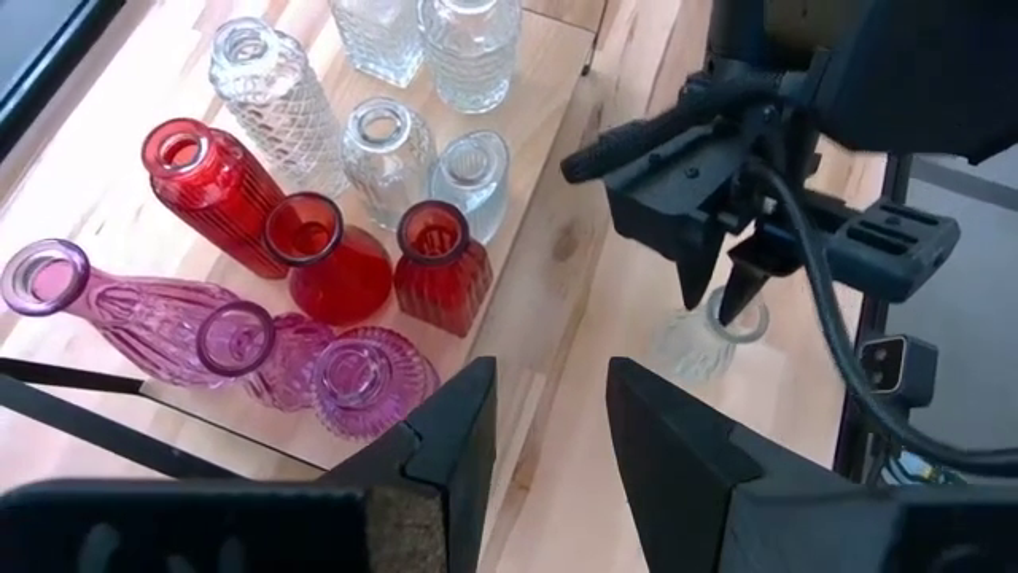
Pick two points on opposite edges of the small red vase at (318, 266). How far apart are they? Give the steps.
Real size ≈ 5.7 cm
Edges: (291, 294), (357, 228)
Apparent size = sqrt((357 - 291)^2 + (294 - 228)^2) = 93 px
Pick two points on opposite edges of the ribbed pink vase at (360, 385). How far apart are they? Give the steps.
Real size ≈ 5.7 cm
Edges: (322, 420), (410, 342)
Apparent size = sqrt((410 - 322)^2 + (420 - 342)^2) = 118 px
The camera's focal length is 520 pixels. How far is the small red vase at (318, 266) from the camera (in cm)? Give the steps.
Distance from the camera = focal length * real size / apparent size = 520 * 5.7 / 93 = 31.9 cm
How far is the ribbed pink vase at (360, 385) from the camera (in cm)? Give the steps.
Distance from the camera = focal length * real size / apparent size = 520 * 5.7 / 118 = 25.1 cm
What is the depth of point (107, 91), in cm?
46.0
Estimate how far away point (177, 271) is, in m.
0.414
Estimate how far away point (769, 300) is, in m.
0.429
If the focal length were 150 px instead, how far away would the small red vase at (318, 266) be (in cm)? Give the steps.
Distance from the camera = focal length * real size / apparent size = 150 * 5.7 / 93 = 9.2 cm
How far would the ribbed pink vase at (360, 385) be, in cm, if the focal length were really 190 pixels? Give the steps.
Distance from the camera = focal length * real size / apparent size = 190 * 5.7 / 118 = 9.2 cm
